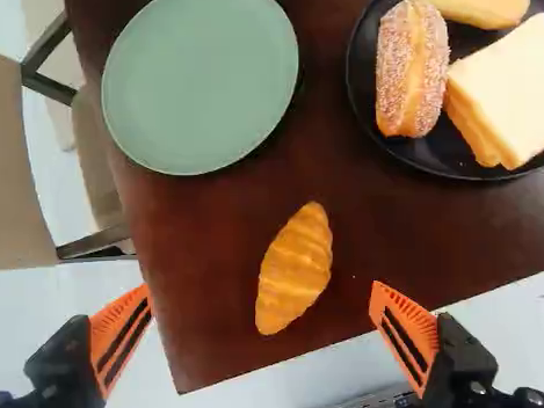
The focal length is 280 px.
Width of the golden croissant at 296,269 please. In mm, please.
~67 mm
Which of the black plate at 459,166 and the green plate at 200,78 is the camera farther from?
The green plate
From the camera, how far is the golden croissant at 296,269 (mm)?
~265 mm
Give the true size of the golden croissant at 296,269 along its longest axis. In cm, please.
~14.3 cm
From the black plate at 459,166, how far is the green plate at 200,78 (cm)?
~31.7 cm
